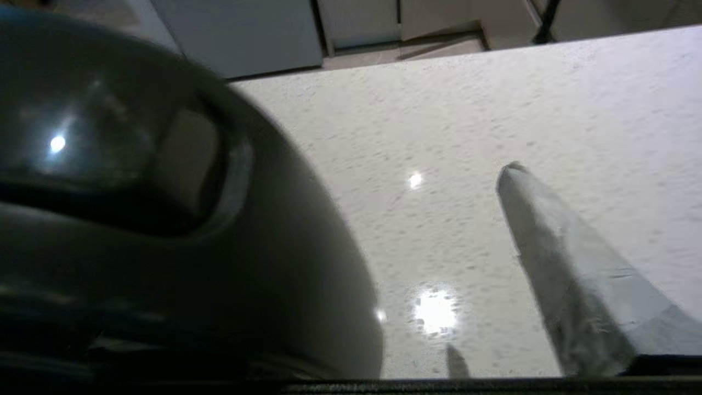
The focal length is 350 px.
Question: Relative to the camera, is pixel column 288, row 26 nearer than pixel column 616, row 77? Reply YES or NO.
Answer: NO

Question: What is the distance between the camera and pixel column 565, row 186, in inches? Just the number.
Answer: 10.2

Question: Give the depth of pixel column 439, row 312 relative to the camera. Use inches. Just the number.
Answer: 8.9

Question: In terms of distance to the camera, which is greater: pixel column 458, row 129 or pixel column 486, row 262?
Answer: pixel column 458, row 129

